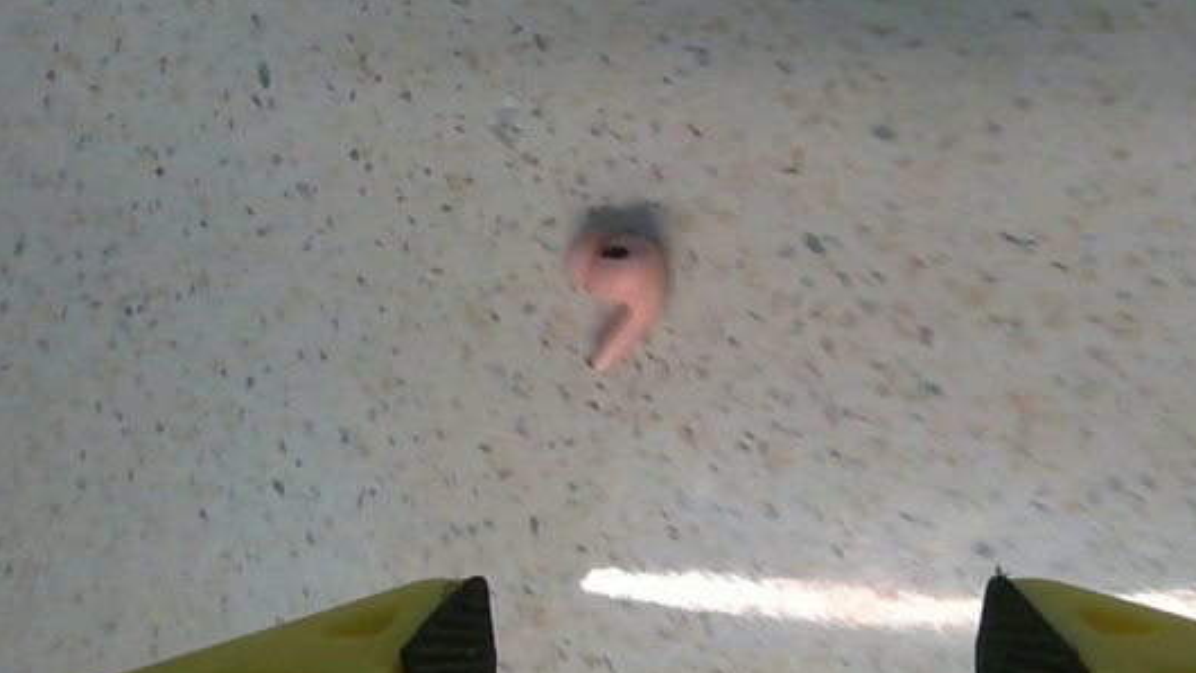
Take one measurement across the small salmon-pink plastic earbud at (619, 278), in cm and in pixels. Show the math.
True size ≈ 2.5 cm
Opposite edges: (608, 235), (636, 344)
Size in pixels = √((636 - 608)² + (344 - 235)²) = 113 px
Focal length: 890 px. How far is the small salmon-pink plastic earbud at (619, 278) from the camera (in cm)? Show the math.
Distance = focal length · true size / size in pixels = 890 · 2.5 / 113 = 19.7 cm
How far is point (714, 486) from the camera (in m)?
0.200
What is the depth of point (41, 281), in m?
0.237
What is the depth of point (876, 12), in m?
0.172
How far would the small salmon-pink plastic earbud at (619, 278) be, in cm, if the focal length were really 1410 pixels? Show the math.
Distance = focal length · true size / size in pixels = 1410 · 2.5 / 113 = 31.2 cm
